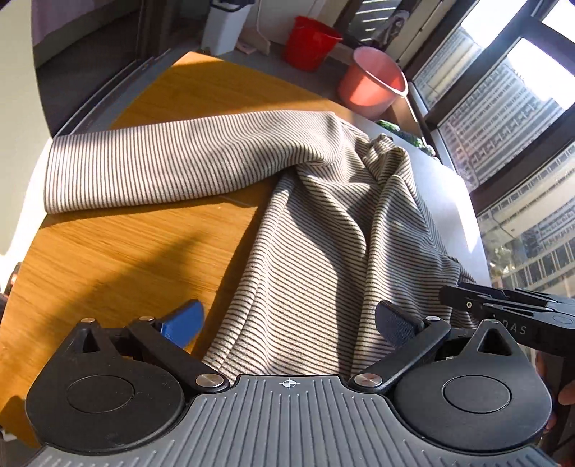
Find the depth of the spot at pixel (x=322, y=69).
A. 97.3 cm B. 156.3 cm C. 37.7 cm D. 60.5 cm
B. 156.3 cm
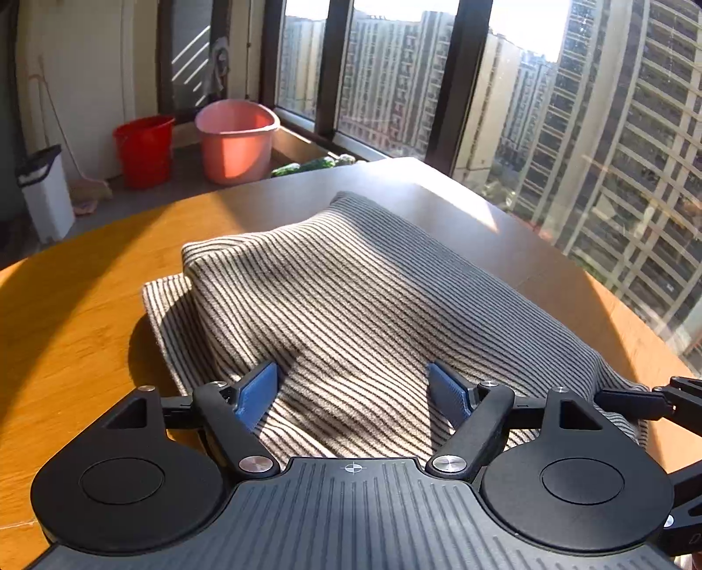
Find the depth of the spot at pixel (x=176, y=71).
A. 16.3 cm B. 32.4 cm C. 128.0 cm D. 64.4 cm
C. 128.0 cm
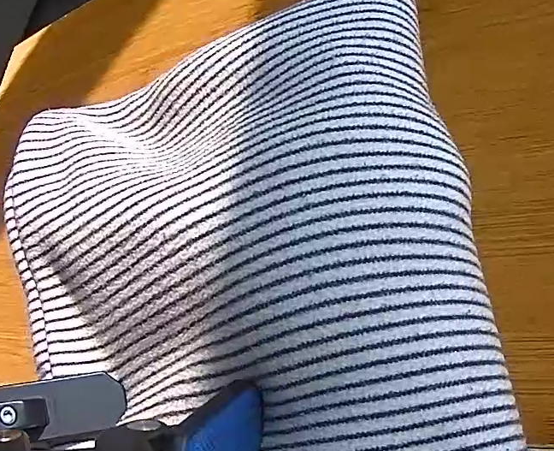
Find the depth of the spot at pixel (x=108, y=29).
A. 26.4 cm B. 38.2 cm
B. 38.2 cm
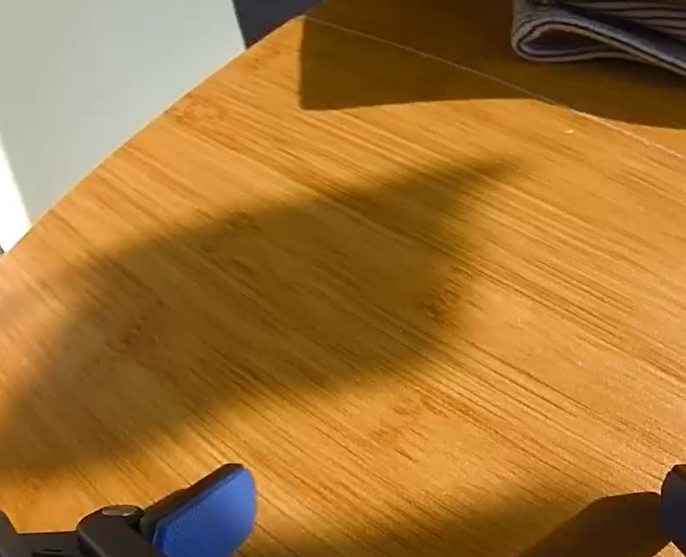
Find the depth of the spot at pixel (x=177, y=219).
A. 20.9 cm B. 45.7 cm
A. 20.9 cm
